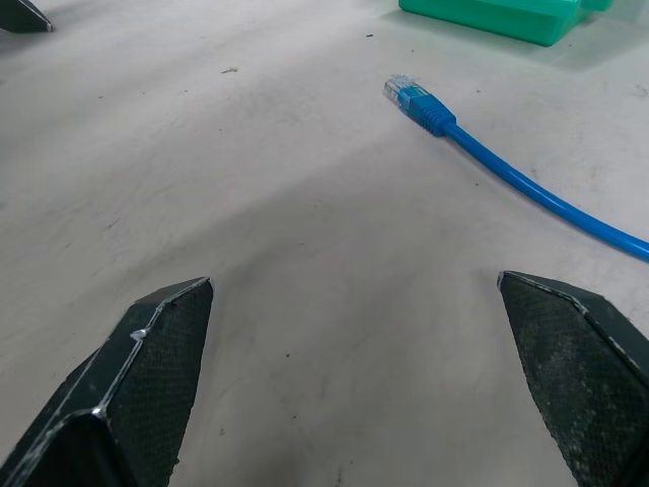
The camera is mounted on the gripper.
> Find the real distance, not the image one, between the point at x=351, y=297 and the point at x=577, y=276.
2.5 inches
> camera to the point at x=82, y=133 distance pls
7.3 inches
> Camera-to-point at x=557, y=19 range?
7.2 inches
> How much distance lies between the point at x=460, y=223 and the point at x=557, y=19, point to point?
5.2 inches
